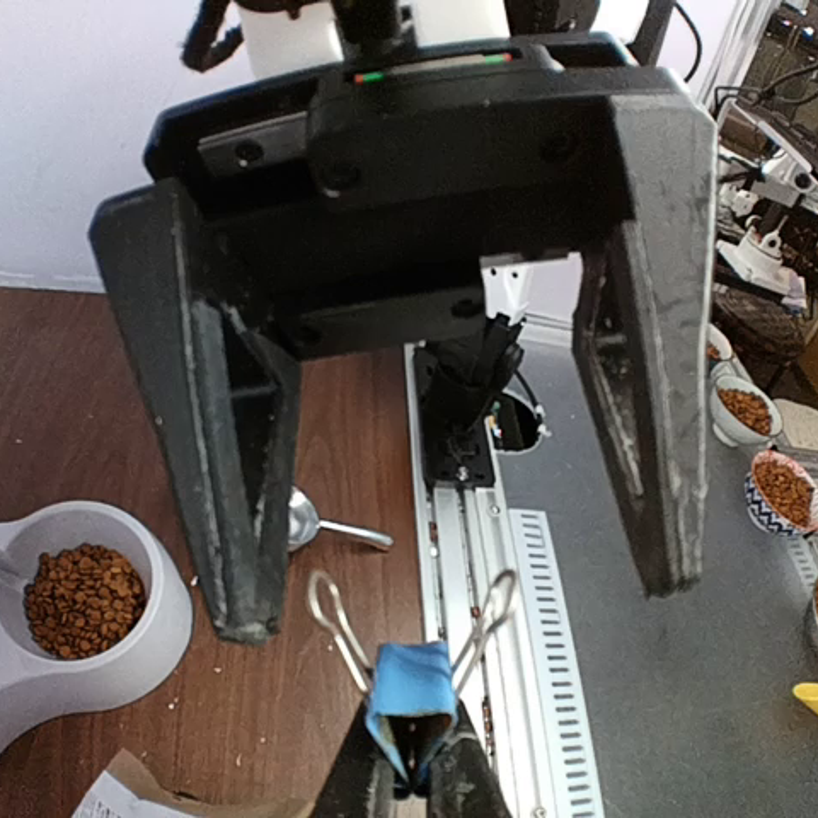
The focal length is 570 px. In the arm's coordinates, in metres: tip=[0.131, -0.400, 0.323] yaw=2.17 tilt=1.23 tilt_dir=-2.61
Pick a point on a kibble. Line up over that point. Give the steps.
Kibble: at (86, 595)
Spot straight below the gripper: (411, 724)
Error right in the image ≈ -0.185 m
Error up in the image ≈ 0.139 m
Image right, in the arm's axes = (cos(yaw), sin(yaw)) = (cos(2.17), sin(2.17)) = (-0.564, 0.826)
Image up, in the arm's axes = (-sin(yaw), cos(yaw)) = (-0.826, -0.564)
Move = error right * image right + error up * image up = -0.185 * (-0.564, 0.826) + 0.139 * (-0.826, -0.564) = (-0.010, -0.231) m
Goal = tip + move = (0.131, -0.400) + (-0.010, -0.231) = (0.121, -0.631) m
Length of the move = sqrt((-0.010)^2 + (-0.231)^2) = 0.231 m
Lined up already (within 0.02 m)? 0.231 >= 0.02, so no
